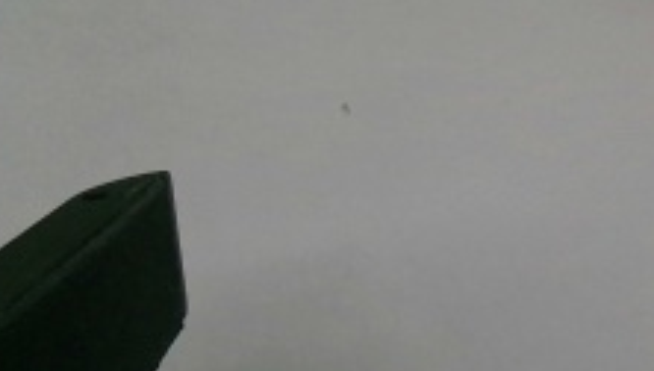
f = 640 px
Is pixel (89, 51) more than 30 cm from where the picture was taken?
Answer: no
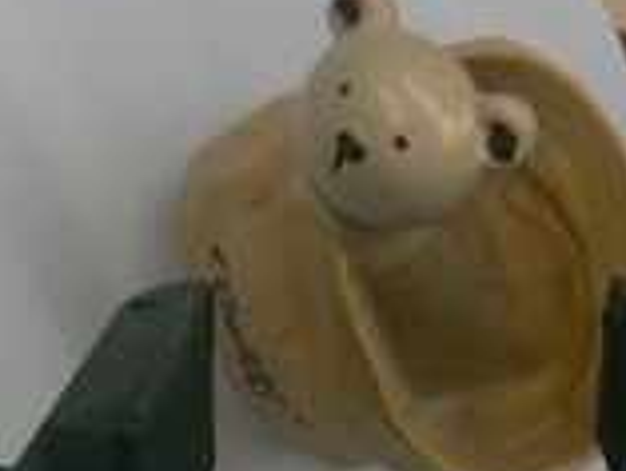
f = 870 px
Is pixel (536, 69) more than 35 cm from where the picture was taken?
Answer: no
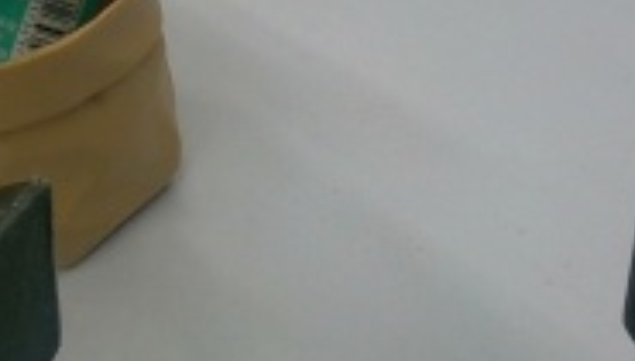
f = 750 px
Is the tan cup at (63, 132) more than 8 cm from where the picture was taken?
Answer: yes
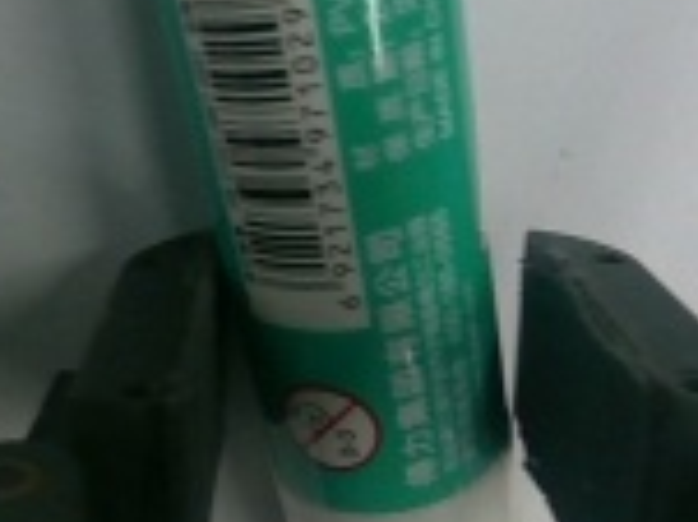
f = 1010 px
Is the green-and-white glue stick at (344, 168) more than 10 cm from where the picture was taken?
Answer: no
